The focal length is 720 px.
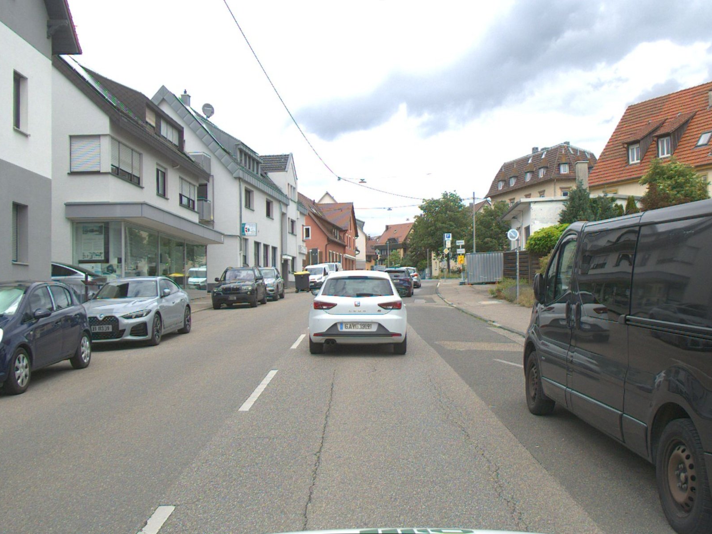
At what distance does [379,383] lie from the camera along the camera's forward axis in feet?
30.8

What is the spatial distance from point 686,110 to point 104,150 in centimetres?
3817

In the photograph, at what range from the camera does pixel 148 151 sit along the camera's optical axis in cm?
3192

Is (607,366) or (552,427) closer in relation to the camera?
(607,366)

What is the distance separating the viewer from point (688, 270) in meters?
4.26

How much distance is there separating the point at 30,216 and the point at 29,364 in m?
10.6

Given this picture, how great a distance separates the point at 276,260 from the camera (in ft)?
185

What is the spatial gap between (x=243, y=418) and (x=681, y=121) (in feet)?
152

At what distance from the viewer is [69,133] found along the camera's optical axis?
27.8 metres

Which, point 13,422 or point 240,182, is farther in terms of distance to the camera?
point 240,182

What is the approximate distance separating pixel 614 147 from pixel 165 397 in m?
48.5

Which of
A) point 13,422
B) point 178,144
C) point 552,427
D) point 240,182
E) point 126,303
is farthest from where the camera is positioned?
point 240,182

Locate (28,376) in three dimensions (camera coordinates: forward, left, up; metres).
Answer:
(9.87, 4.42, -1.41)

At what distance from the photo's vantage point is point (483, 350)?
44.5 feet

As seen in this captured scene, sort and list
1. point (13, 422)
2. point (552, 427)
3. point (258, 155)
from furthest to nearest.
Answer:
point (258, 155) → point (13, 422) → point (552, 427)

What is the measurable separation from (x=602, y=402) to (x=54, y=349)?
821 centimetres

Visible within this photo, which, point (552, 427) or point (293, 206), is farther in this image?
point (293, 206)

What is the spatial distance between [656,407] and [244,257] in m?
43.3

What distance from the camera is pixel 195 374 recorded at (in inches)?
424

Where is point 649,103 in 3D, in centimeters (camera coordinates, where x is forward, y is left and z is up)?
(5191, -2149, 1137)

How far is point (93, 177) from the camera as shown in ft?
90.6

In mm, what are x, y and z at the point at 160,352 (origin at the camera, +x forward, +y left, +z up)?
(14432, 3888, -1612)

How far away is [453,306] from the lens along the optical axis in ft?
94.5
